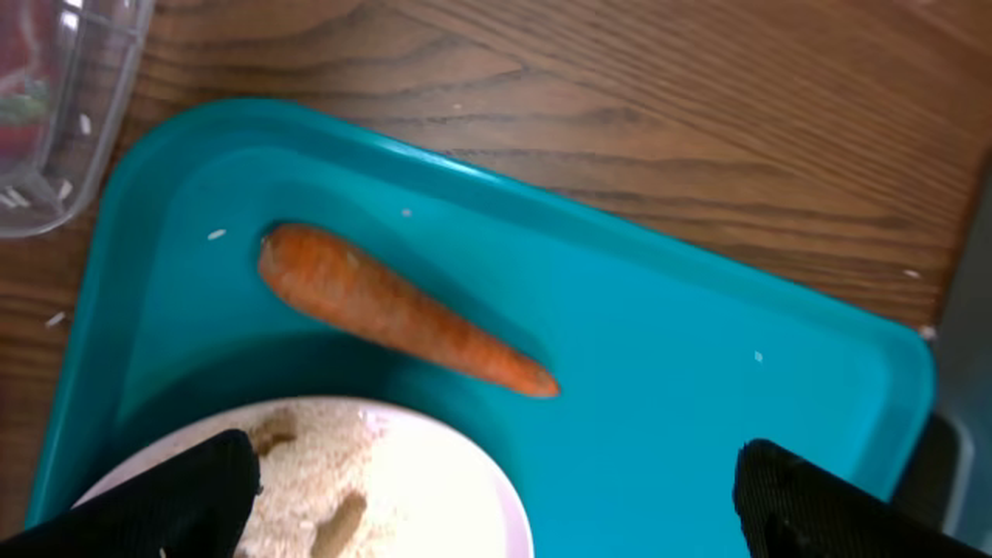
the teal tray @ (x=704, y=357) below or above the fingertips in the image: above
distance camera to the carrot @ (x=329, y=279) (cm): 16.3
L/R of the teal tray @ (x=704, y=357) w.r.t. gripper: right
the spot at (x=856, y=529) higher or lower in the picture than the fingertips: lower
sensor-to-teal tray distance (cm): 25.1
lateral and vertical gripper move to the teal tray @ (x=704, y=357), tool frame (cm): right: 10.4 and down: 7.3
